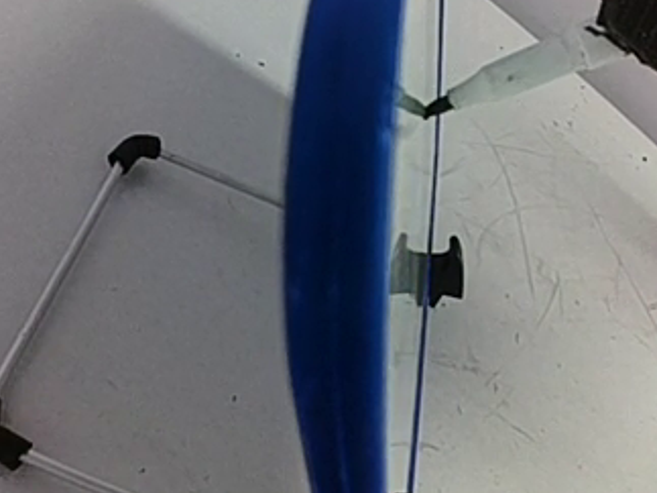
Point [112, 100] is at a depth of 330 millimetres.
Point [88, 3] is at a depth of 369 millimetres.
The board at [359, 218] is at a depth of 45 millimetres.
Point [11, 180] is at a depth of 269 millimetres.
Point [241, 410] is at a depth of 257 millimetres.
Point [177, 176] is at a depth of 319 millimetres.
